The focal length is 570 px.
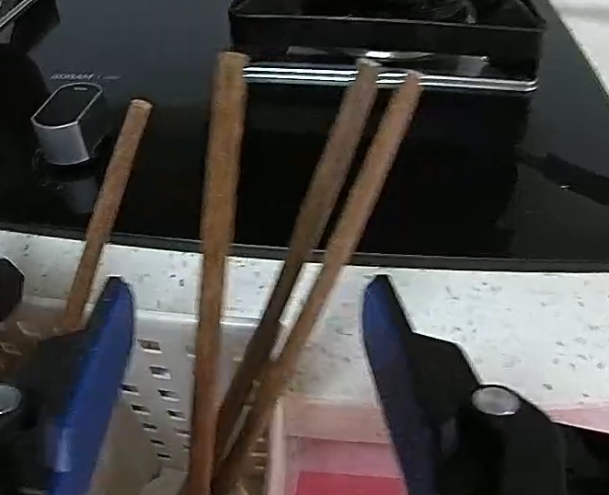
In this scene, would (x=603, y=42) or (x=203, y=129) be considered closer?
(x=203, y=129)

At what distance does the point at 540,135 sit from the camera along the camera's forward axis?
323mm

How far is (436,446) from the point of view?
0.262ft

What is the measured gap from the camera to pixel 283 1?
0.351m

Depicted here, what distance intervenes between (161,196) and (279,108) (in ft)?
0.328

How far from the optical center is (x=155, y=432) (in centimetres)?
24.4

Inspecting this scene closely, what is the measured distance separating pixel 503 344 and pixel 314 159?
14.6 centimetres

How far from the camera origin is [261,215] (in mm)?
285

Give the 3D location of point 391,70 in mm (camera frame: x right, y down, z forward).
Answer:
(59, -114, 357)

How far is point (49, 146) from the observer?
28.8 centimetres

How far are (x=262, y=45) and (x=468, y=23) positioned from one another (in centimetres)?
13.5

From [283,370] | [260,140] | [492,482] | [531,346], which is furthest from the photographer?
[260,140]

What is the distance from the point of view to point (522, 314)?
24.4cm

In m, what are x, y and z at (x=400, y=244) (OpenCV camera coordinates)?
(0.046, -0.001, 0.270)

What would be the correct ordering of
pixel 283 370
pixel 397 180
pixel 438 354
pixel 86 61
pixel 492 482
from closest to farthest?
pixel 492 482, pixel 438 354, pixel 283 370, pixel 397 180, pixel 86 61

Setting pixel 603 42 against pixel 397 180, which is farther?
pixel 603 42

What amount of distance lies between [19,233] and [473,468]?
0.899 ft

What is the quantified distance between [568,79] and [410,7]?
0.130m

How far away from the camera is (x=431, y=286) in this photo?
10.10 inches

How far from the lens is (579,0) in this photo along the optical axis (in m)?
0.488

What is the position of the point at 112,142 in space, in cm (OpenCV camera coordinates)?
(-11.5, -6.2, 32.4)

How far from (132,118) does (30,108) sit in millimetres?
269

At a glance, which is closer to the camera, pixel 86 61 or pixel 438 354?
pixel 438 354
